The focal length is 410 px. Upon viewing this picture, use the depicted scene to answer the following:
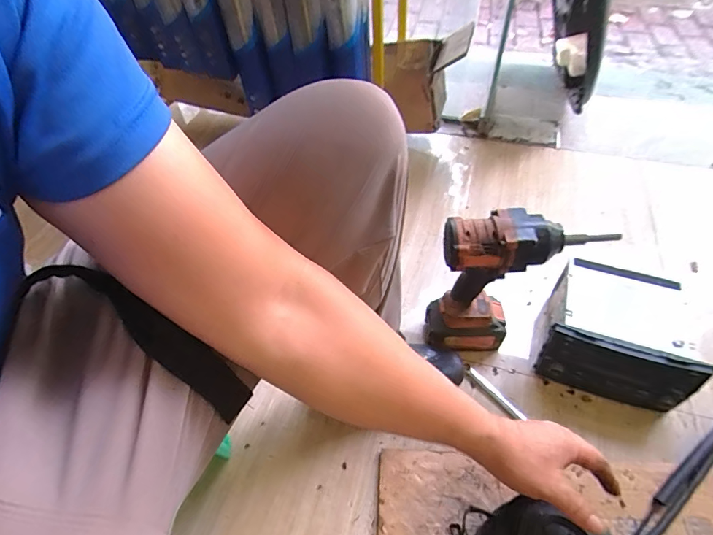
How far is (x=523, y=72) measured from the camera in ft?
4.826

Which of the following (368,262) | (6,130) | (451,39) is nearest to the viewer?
(6,130)

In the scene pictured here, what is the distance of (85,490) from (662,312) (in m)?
0.789

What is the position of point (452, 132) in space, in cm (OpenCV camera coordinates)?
(27.2, -38.3, 116.4)

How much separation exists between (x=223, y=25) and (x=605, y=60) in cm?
181.9

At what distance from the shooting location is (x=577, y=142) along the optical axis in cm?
111.9

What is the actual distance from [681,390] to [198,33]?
1.031m

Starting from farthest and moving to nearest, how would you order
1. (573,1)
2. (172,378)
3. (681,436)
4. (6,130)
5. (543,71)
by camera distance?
(543,71), (573,1), (681,436), (172,378), (6,130)

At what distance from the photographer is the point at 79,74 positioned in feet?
0.639

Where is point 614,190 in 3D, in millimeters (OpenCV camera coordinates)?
(630, -188, 998)

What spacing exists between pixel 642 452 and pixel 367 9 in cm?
87.7

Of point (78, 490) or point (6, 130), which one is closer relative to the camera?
point (6, 130)

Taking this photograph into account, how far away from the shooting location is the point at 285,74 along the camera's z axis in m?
0.818

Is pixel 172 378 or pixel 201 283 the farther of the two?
pixel 172 378

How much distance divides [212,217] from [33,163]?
8.7cm

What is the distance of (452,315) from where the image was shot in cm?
67.2

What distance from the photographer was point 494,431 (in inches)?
14.36

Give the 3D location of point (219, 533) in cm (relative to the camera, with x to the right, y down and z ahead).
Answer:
(-19.2, 37.2, 57.3)

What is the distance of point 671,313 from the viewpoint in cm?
66.5

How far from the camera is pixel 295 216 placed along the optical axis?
14.13 inches

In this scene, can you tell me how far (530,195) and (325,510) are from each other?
2.656ft

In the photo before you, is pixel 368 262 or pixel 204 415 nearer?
pixel 204 415

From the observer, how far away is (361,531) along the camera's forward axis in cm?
56.3
